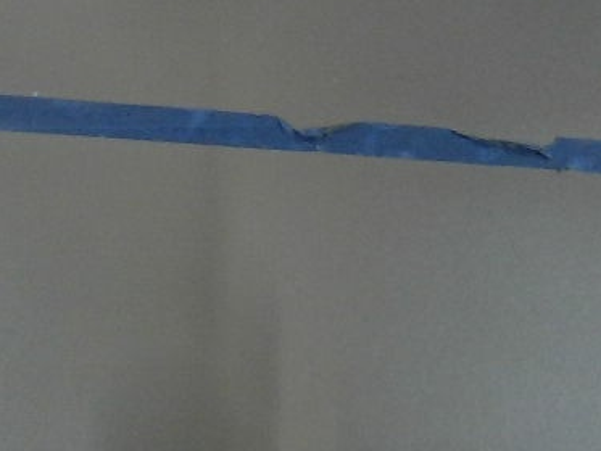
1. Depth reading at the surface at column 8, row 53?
22.2 cm
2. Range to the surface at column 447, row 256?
22.8 cm
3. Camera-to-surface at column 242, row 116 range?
22.6 cm
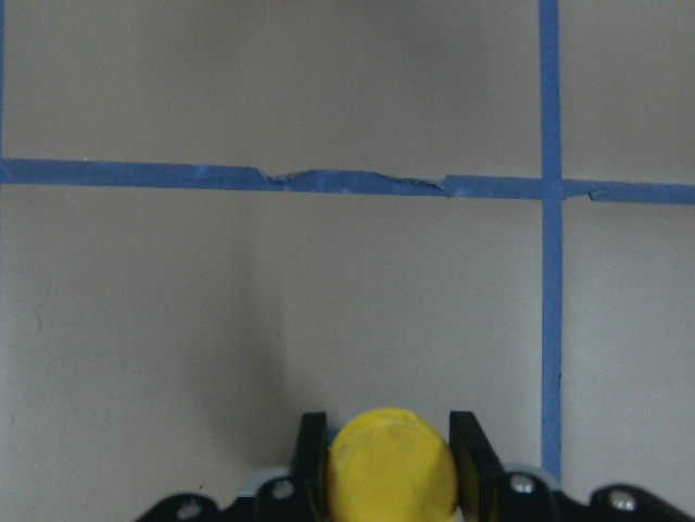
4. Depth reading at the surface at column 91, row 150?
20.5 cm
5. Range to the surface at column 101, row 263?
20.6 cm
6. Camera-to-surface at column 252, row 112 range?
21.5 cm
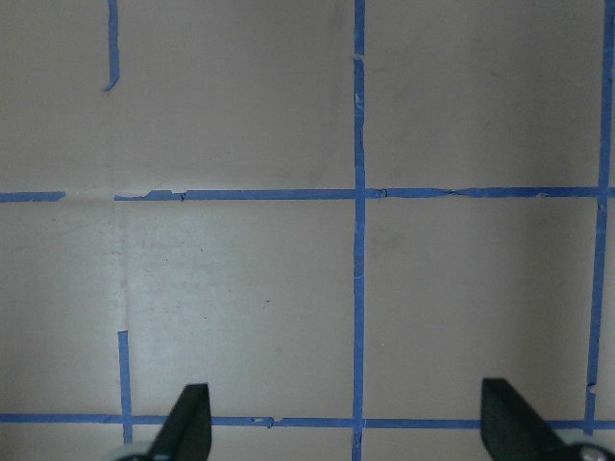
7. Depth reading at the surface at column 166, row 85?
44.5 cm
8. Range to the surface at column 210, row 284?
46.3 cm
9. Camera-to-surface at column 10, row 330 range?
47.6 cm
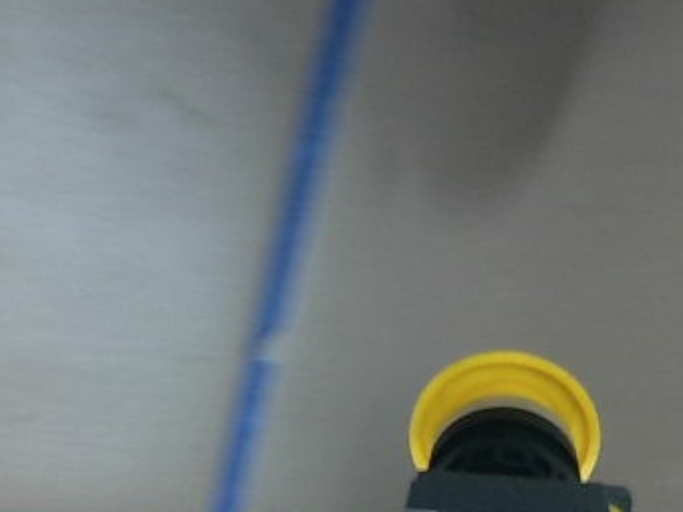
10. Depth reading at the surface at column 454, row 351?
36.1 cm
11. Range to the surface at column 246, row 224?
31.9 cm
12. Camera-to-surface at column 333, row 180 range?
32.0 cm
